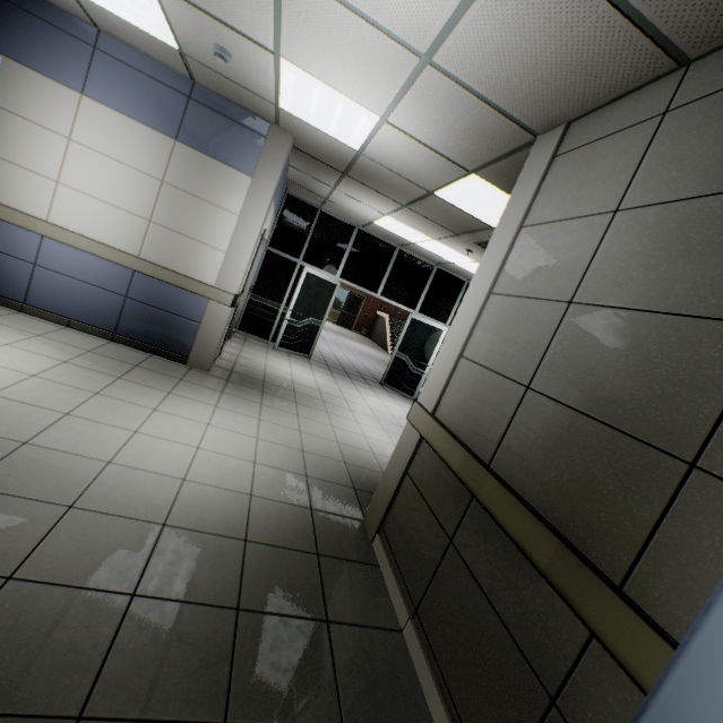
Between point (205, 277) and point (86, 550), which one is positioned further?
point (205, 277)

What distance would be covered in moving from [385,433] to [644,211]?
4.45 m

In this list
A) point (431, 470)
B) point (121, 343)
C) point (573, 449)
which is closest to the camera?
point (573, 449)

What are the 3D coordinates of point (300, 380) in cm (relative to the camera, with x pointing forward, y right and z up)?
(655, -111, -35)

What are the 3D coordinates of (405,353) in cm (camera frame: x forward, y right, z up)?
(906, 110, 19)

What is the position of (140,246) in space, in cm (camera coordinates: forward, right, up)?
(450, -275, 143)

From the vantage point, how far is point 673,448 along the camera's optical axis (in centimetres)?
124

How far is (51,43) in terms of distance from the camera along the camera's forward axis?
3864 millimetres

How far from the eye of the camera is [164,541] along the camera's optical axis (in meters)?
2.08

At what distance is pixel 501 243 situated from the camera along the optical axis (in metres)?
2.59

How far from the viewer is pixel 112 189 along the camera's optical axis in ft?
14.1

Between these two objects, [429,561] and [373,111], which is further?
[373,111]

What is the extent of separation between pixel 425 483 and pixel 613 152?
7.35 ft

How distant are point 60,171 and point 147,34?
179 centimetres

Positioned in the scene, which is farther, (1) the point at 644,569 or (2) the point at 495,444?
(2) the point at 495,444

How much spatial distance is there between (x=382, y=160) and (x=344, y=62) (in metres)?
1.49

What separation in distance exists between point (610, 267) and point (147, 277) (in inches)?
192

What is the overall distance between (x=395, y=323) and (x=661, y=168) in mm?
18317

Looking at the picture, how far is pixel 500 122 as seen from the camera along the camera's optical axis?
2.66m

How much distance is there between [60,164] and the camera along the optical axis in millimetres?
4128

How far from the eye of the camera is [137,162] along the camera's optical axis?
428 cm

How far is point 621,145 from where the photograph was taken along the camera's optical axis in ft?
6.30

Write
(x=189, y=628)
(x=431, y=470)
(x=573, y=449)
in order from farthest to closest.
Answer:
(x=431, y=470) → (x=189, y=628) → (x=573, y=449)
